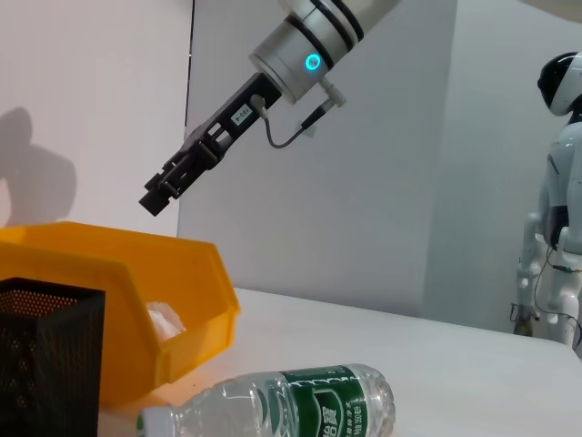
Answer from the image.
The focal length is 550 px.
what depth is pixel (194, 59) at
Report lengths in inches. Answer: roughly 34.9 inches
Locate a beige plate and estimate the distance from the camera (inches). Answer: I can't see the beige plate here.
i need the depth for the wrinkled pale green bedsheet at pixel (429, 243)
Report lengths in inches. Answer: I can't spot any wrinkled pale green bedsheet.
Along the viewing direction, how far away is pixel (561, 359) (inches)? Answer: roughly 26.6 inches
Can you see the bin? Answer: yep
